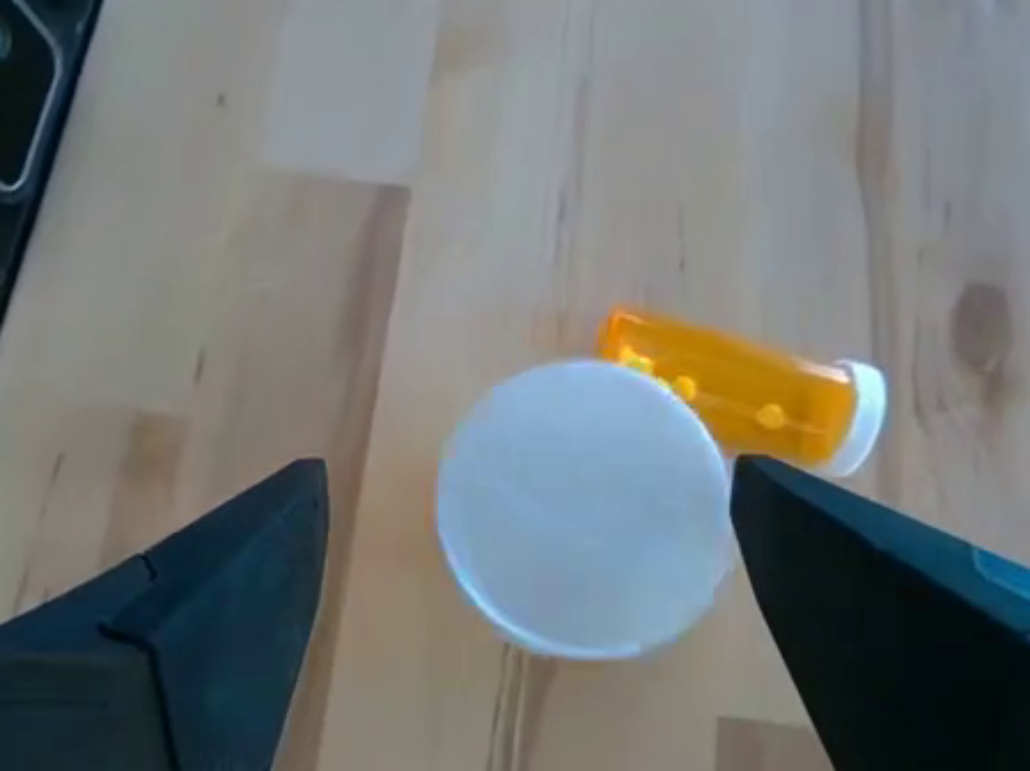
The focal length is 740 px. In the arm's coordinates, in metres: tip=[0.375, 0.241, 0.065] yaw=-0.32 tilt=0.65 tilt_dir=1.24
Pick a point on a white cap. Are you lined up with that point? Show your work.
White cap: at (581, 480)
Spot straight below the gripper: (540, 492)
Gap right in the image ~ 0.006 m
Gap up in the image ~ 0.002 m
Image right, in the arm's axes = (cos(yaw), sin(yaw)) = (cos(-0.32), sin(-0.32)) = (0.949, -0.315)
Image up, in the arm's axes = (-sin(yaw), cos(yaw)) = (0.315, 0.949)
Move = gap right * image right + gap up * image up = 0.006 * (0.949, -0.315) + 0.002 * (0.315, 0.949) = (0.006, 0.000) m
Target = tip + move = (0.375, 0.241) + (0.006, 0.000) = (0.381, 0.241) m
Distance to move = sqrt(0.006**2 + 0.000**2) = 0.006 m
Lined up (within 0.02 m)? 0.006 < 0.02, so yes
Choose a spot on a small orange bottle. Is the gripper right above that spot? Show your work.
Small orange bottle: at (785, 407)
Spot straight below the gripper: (540, 492)
Gap right in the image ~ 0.063 m
Gap up in the image ~ 0.026 m
Image right, in the arm's axes = (cos(yaw), sin(yaw)) = (cos(-0.32), sin(-0.32)) = (0.949, -0.315)
Image up, in the arm's axes = (-sin(yaw), cos(yaw)) = (0.315, 0.949)
Move = gap right * image right + gap up * image up = 0.063 * (0.949, -0.315) + 0.026 * (0.315, 0.949) = (0.068, 0.005) m
Target = tip + move = (0.375, 0.241) + (0.068, 0.005) = (0.443, 0.246) m
Distance to move = sqrt(0.068**2 + 0.005**2) = 0.068 m
Lined up (within 0.02 m)? 0.068 >= 0.02, so no
